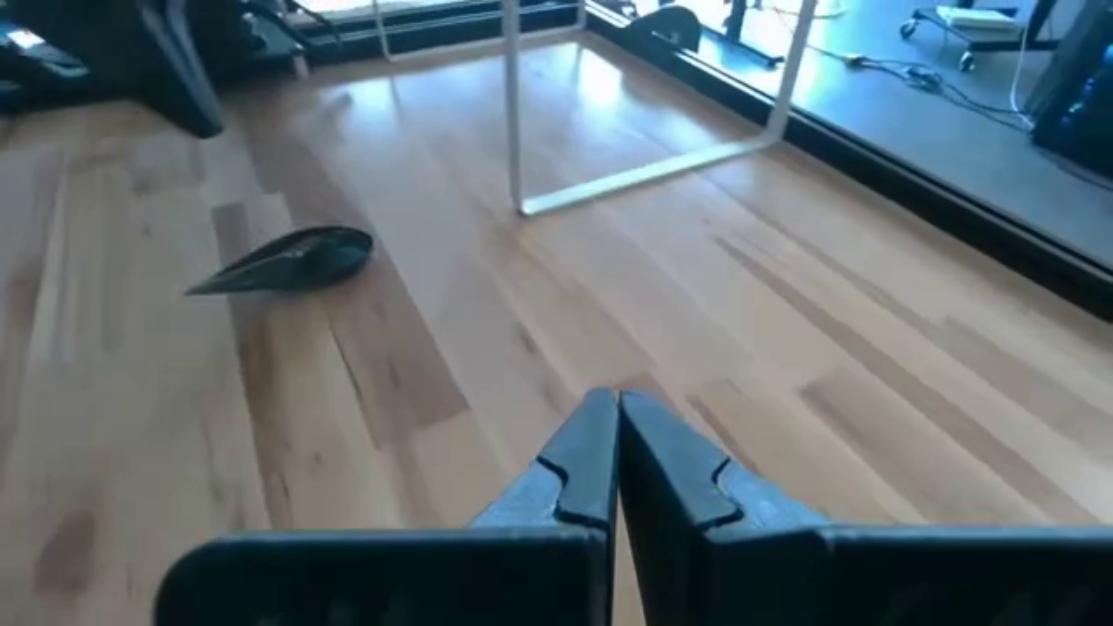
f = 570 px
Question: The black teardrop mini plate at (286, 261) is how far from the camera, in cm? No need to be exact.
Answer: 30 centimetres

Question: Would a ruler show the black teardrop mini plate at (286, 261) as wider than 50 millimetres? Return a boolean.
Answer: False

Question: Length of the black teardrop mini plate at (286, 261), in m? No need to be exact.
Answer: 0.10 metres

